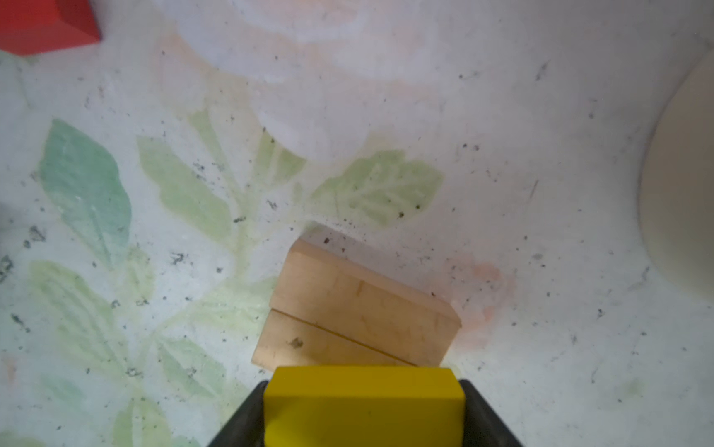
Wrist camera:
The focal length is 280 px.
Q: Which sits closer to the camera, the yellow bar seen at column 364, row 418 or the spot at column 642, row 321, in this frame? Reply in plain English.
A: In the depth comparison of the yellow bar seen at column 364, row 418 and the spot at column 642, row 321, the closer one is the yellow bar seen at column 364, row 418.
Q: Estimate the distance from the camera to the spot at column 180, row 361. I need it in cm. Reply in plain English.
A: The spot at column 180, row 361 sits 12.8 cm from the camera.
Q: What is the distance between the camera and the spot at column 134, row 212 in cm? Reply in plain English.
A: In this image, the depth of the spot at column 134, row 212 is roughly 11.6 cm.
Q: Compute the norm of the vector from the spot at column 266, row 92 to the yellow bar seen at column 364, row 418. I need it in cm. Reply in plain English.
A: The segment joining the spot at column 266, row 92 and the yellow bar seen at column 364, row 418 has a length of 11.0 cm.
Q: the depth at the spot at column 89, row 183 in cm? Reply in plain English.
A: The picture puts the spot at column 89, row 183 at a depth of 11.4 cm.
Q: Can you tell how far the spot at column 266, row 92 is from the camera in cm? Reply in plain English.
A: The distance between the lens and the spot at column 266, row 92 is 10.9 cm.
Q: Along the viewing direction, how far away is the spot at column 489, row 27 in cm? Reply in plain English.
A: The distance from the camera to the spot at column 489, row 27 comes out to 10.6 cm.
